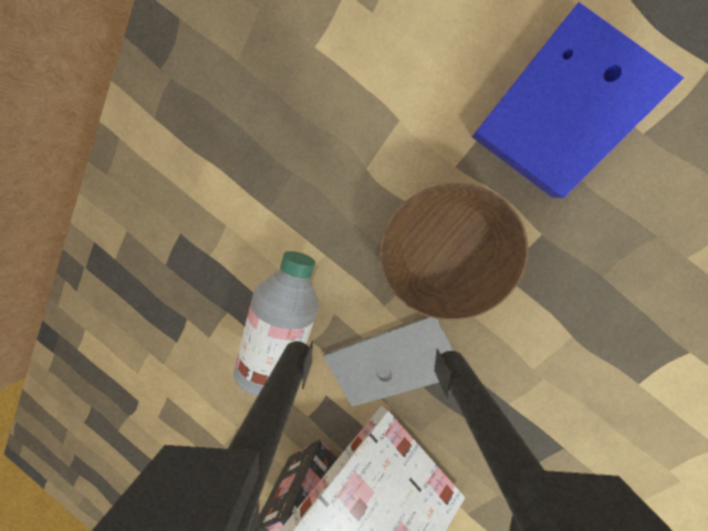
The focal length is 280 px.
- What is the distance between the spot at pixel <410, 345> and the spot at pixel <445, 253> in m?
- Approx. 0.098 meters
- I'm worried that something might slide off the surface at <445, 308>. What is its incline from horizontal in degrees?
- Approx. 75 deg
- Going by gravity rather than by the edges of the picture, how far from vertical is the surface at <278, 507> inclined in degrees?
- Approx. 0 deg
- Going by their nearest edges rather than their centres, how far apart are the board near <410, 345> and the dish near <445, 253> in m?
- Approx. 0.024 meters
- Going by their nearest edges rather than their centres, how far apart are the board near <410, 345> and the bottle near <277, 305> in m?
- Approx. 0.024 meters
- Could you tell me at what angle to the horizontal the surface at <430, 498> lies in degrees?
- Approx. 42 deg
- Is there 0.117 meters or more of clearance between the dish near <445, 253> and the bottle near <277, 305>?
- No
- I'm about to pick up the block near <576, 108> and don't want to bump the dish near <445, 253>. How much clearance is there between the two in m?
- Approx. 0.031 meters
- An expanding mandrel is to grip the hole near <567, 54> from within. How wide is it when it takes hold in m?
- Approx. 0.006 meters
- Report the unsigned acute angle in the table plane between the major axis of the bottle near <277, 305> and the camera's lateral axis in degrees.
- Approx. 70 deg
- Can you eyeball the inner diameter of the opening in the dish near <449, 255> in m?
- Approx. 0.102 meters
